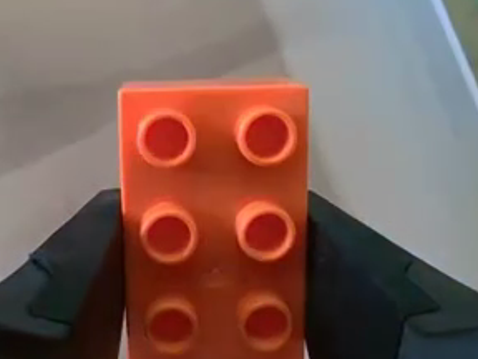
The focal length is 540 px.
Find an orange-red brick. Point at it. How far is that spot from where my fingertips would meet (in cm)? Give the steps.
Where the fingertips would meet: pixel (209, 220), depth ~ 11.0 cm
Orange-red brick: pixel (216, 236), depth ~ 8.8 cm
Forward = object depth - fingertip depth = 8.8 - 11.0 = -2.2 cm
Right of the fingertips ~ -0.1 cm
Down from the fingertips ~ -0.1 cm
Straight-line distance = sqrt(forward**2 + right**2 + down**2) = sqrt((-2.2)**2 + (-0.1)**2 + (-0.1)**2) = 2.2 cm
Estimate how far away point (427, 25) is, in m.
0.18
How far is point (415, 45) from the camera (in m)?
0.18
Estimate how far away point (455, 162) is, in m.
0.18
